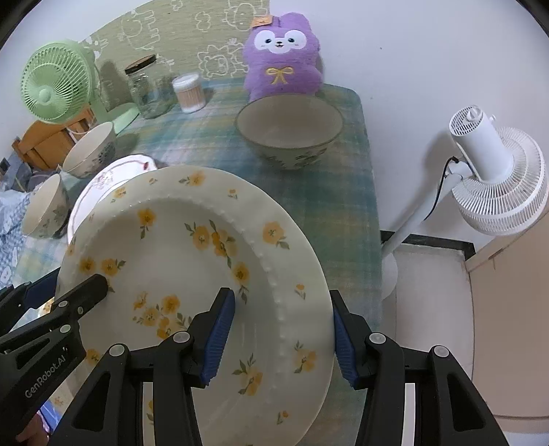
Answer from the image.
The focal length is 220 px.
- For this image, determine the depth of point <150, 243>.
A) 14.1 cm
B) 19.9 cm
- A
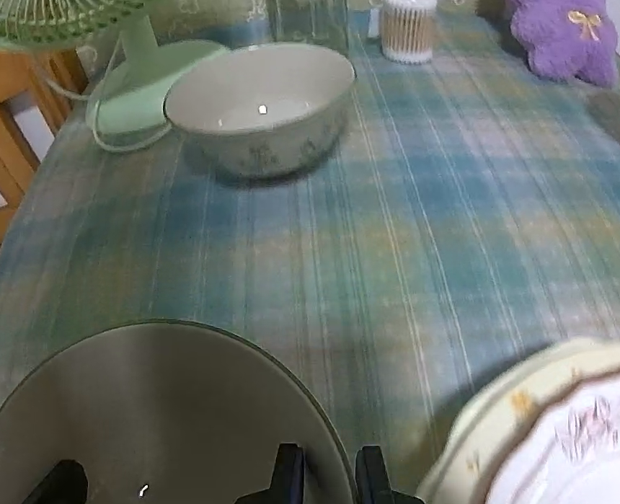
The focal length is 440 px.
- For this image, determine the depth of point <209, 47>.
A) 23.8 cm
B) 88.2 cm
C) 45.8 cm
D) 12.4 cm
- C
